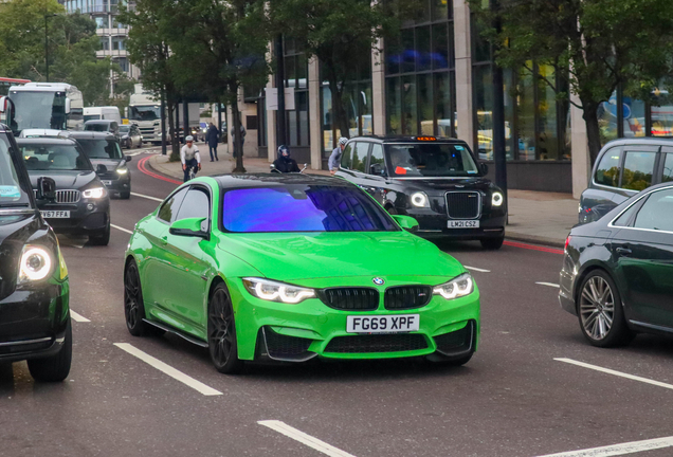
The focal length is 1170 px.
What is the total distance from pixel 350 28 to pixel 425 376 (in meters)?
23.6

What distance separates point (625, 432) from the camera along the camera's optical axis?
6426 millimetres

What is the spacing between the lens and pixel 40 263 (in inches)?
286

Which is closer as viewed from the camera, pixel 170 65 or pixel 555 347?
pixel 555 347

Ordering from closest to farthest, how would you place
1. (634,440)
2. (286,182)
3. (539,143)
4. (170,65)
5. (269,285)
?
1. (634,440)
2. (269,285)
3. (286,182)
4. (539,143)
5. (170,65)

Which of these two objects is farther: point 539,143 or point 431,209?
point 539,143

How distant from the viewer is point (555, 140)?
31141 millimetres

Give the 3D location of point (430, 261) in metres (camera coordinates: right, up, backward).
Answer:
(0.65, -0.23, -8.20)

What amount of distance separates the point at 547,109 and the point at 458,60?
14.6 feet

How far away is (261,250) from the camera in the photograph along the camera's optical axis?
8.15m

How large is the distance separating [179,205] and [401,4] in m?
25.2

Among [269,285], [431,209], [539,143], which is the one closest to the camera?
[269,285]

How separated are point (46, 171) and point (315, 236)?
39.6 ft

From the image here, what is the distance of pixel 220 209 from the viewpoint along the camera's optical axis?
8945 mm

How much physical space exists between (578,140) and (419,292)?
21908 millimetres

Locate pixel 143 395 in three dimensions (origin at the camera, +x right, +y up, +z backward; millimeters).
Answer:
(-1240, -1070, -7535)

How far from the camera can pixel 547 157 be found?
103 ft

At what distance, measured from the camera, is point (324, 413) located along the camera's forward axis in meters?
6.95

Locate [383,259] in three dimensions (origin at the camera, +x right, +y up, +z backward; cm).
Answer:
(32, -21, -805)

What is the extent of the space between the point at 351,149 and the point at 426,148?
165 centimetres

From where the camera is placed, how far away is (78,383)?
7934mm

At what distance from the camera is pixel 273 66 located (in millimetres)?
41656

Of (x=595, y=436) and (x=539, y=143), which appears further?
(x=539, y=143)
